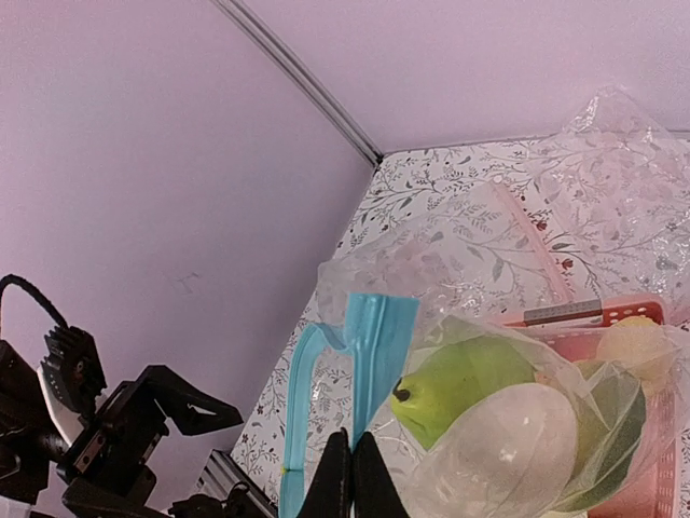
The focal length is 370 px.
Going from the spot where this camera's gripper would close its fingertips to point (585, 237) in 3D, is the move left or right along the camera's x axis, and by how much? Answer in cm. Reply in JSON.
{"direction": "right", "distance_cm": 30.8}

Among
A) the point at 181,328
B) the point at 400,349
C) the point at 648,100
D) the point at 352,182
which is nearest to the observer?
the point at 400,349

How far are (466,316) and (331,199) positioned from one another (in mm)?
426

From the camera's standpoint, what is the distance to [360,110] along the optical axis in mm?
730

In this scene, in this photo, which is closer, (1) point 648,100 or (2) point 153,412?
(2) point 153,412

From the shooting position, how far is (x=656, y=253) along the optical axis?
13.00 inches

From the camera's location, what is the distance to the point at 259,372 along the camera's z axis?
689 mm

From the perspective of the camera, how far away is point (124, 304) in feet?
1.680

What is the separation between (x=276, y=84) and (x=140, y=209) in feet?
1.181

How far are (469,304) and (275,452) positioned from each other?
0.388m

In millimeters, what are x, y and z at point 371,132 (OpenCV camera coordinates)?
(55, -276, 781)

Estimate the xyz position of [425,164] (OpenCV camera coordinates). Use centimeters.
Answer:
(15.3, -18.0, 69.1)

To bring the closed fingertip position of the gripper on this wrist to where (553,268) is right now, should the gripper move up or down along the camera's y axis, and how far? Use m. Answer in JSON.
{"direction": "up", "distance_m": 0.039}

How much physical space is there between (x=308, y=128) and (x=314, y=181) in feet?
0.369

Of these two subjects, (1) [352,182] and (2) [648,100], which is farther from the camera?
(1) [352,182]

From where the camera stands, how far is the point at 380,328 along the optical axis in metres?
0.082

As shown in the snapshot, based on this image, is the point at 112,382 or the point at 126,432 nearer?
the point at 126,432

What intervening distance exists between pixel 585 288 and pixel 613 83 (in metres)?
0.302

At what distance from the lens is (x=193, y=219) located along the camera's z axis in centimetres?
58.6

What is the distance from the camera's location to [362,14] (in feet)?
1.658

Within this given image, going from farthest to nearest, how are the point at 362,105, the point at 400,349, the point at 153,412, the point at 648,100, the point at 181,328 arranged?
the point at 362,105 > the point at 181,328 > the point at 648,100 > the point at 153,412 > the point at 400,349

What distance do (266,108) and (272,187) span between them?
156mm

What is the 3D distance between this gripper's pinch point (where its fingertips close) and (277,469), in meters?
0.525

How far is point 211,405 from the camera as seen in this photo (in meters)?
0.242

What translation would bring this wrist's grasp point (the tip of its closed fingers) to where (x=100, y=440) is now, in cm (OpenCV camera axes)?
(-17.4, 7.7, 10.3)

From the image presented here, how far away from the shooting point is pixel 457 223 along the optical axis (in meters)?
0.561

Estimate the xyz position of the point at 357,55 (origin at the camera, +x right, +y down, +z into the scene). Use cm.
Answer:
(1.9, -36.1, 59.3)
